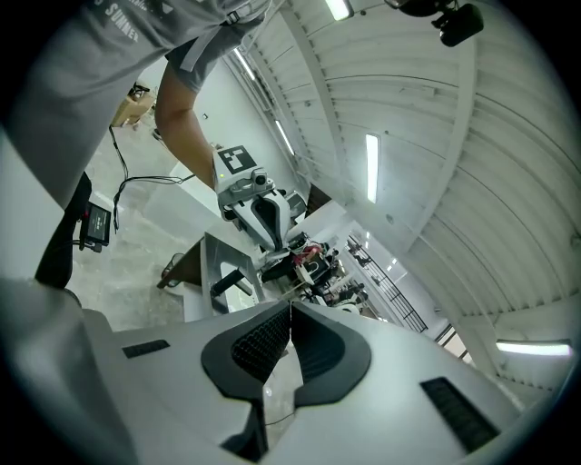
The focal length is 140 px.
How far into the scene is the surface at (341, 140), counting from the camera? Tell me briefly.
Answer:
2.14m.
Tell me whether the surface at (398, 202) is closer to the camera than the surface at (206, 171). Write 1 for yes and 0 for no.
Answer:
0
Which of the surface at (270, 167) or the surface at (383, 318) is the shorter distance from the camera? Tell me briefly.
Answer:
The surface at (270, 167).
Give the depth of the surface at (287, 162) relative to the camera. Answer in a sentence.
Answer:
The camera is 4.93m from the surface at (287, 162).
Compute the depth of the surface at (308, 293) in camera coordinates. Tell me briefly.
Answer:
About 3.30m.
How far is the surface at (341, 140) from the surface at (383, 318)? Tell me briefly.
Answer:
Close to 8.80m.
